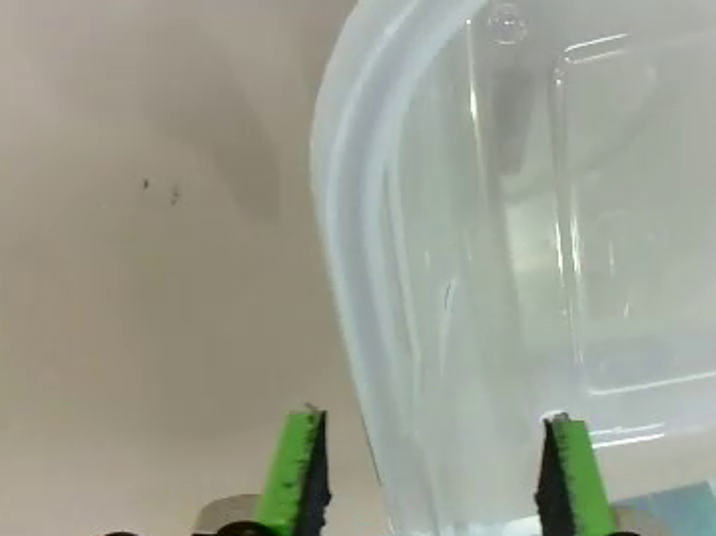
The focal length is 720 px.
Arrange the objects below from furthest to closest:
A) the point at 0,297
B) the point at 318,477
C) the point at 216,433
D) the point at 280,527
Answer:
the point at 216,433 > the point at 0,297 > the point at 318,477 > the point at 280,527

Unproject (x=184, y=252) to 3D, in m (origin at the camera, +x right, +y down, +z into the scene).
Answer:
(-0.048, -0.004, 0.196)

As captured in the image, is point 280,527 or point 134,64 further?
point 134,64

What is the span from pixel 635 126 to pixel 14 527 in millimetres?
273

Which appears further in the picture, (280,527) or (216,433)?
(216,433)

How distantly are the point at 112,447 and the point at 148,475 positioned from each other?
0.057 feet

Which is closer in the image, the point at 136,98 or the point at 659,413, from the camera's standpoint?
the point at 136,98

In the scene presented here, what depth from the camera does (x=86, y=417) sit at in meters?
0.230

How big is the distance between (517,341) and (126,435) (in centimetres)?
13.3

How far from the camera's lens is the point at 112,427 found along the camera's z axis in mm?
232

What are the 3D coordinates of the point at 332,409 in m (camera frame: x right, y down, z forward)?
(-0.008, 0.045, 0.226)

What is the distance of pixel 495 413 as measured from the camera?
0.700ft

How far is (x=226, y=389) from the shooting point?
221 mm

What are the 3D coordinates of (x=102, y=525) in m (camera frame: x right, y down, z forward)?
(-0.101, 0.100, 0.261)

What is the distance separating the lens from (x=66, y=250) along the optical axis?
0.197 meters

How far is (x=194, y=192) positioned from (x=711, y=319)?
6.17 inches

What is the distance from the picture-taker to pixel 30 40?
0.165m

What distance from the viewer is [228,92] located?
173mm

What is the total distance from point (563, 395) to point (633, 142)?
85 millimetres

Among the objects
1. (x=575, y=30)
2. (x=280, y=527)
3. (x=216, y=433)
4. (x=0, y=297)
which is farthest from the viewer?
(x=216, y=433)

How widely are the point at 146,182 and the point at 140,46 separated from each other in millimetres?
37

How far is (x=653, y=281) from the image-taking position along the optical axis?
19.8 centimetres

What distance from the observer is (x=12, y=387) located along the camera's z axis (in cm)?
22.4
